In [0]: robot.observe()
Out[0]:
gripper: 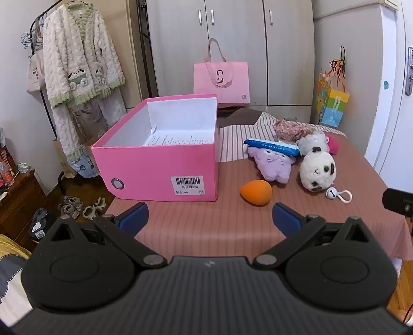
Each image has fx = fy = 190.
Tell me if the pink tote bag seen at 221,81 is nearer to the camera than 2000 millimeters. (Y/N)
Y
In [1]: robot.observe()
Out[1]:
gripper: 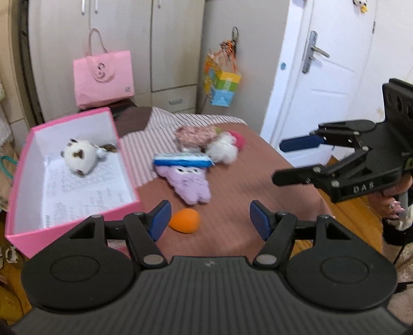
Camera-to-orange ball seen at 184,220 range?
283 millimeters
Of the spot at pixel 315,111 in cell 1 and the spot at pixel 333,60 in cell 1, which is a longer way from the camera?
the spot at pixel 315,111 in cell 1
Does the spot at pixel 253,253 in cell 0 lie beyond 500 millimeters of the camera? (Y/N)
N
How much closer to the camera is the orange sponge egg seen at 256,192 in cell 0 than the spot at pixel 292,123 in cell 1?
680 millimeters
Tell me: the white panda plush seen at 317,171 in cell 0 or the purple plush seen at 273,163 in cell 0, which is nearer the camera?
the white panda plush
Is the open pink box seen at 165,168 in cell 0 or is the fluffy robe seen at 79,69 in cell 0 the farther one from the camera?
the fluffy robe
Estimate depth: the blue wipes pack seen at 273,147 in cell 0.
376 millimeters
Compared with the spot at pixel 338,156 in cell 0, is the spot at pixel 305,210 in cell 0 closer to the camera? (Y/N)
Y
